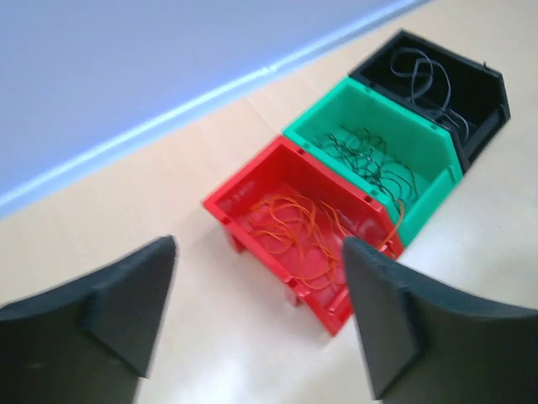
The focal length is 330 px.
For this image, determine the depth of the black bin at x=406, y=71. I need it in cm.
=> 45.8 centimetres
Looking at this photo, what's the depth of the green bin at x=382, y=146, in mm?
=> 428 millimetres
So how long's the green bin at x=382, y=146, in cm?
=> 18.0 centimetres
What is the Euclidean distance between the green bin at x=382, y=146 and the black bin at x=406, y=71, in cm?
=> 12.4 centimetres
